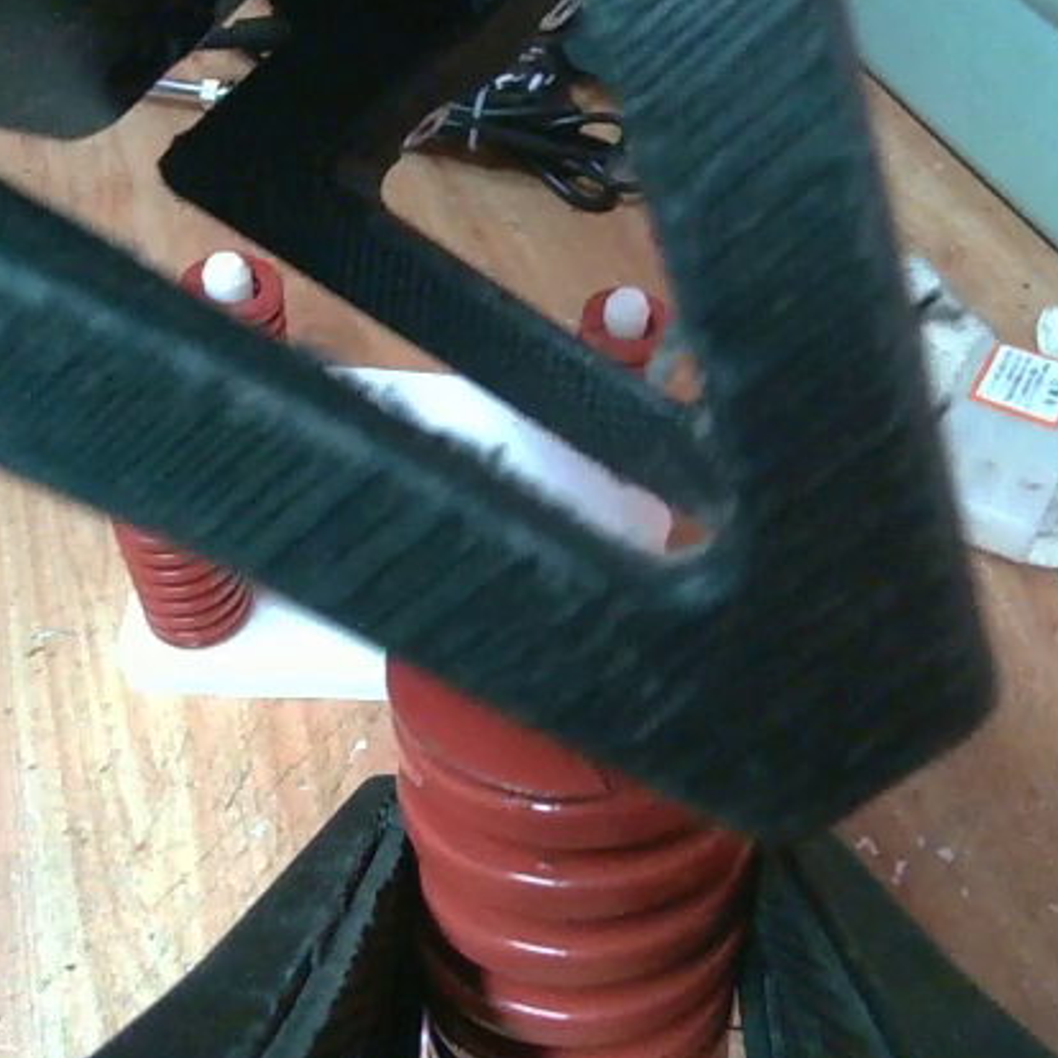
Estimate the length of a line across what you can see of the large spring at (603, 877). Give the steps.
Physical size ~ 2.5 cm
Opposite edges: (420, 877), (750, 877)
Size in the image = 750 - 420 = 330 px
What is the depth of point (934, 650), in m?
0.04
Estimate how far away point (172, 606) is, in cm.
26.6
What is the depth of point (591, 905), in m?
0.07
